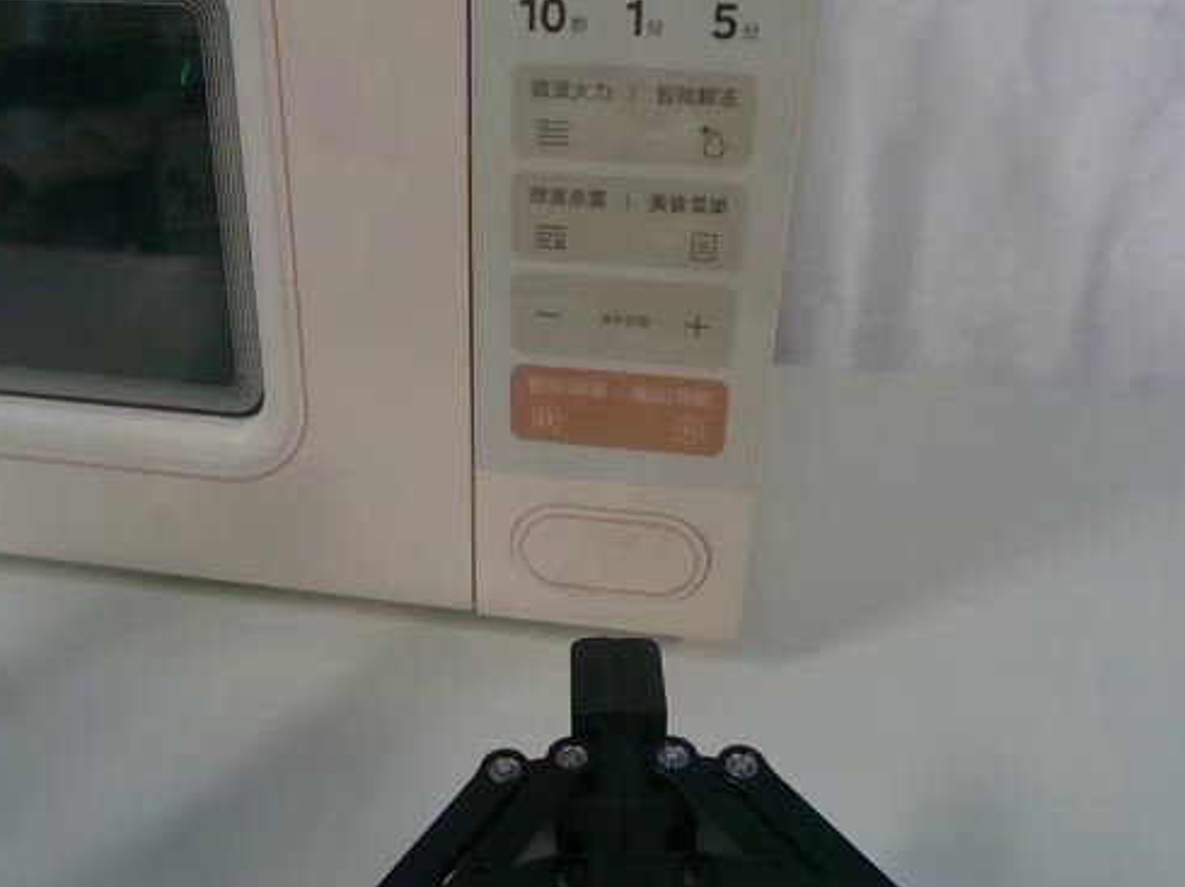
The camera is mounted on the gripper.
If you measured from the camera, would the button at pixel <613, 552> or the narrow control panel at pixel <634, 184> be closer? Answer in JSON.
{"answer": "narrow control panel"}
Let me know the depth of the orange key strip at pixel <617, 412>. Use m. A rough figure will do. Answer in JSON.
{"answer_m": 0.26}
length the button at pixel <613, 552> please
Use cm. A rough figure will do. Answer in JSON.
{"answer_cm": 6}
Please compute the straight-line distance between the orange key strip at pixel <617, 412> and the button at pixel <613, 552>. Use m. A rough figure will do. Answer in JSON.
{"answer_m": 0.05}
